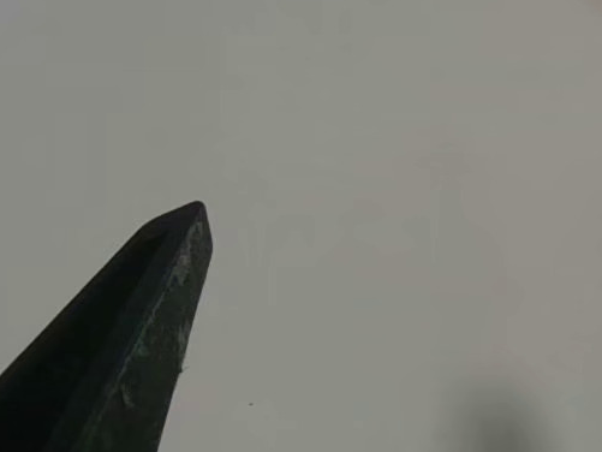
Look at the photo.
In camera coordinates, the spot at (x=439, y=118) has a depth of 286 mm.
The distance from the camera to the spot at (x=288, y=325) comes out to 227 mm.
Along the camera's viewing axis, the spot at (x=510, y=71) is 302 mm out.
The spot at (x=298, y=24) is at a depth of 348 mm.
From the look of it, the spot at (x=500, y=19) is 331 mm from the camera.
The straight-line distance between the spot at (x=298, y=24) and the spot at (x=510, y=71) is 99 mm.
